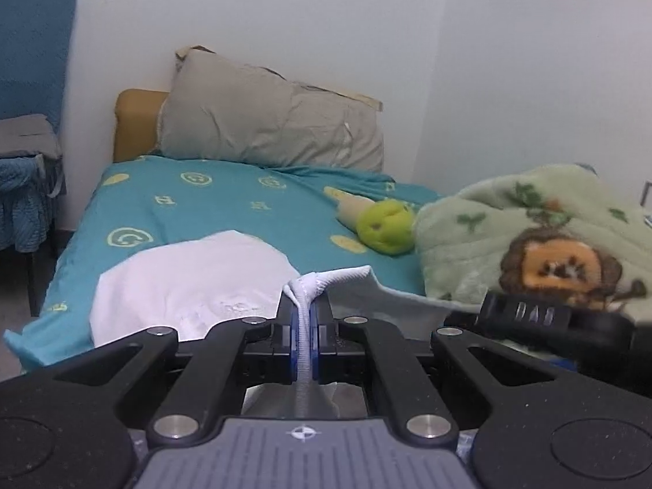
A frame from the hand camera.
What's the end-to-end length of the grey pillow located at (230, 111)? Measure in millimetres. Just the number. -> 647
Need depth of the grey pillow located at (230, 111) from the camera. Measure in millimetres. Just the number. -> 1170
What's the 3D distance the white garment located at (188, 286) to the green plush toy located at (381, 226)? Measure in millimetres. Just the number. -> 474
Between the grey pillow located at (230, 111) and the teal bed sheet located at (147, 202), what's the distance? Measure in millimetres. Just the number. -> 461
